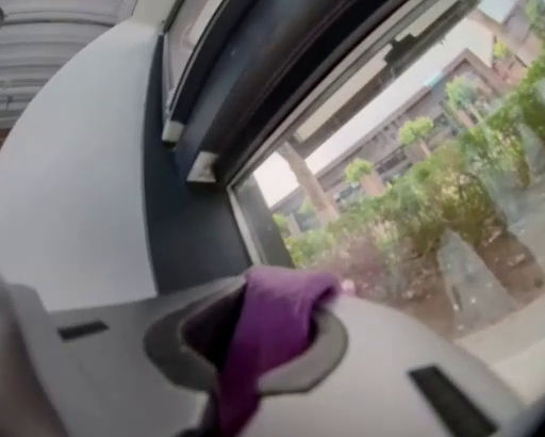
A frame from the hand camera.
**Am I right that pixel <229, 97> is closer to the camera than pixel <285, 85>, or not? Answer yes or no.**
yes

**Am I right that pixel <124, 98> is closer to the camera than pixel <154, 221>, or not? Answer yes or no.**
no

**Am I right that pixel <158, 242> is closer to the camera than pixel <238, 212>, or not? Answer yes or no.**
yes

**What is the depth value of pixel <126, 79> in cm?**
20.3 cm, roughly.

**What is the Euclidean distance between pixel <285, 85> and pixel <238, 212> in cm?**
Roughly 16.8 cm in a straight line.

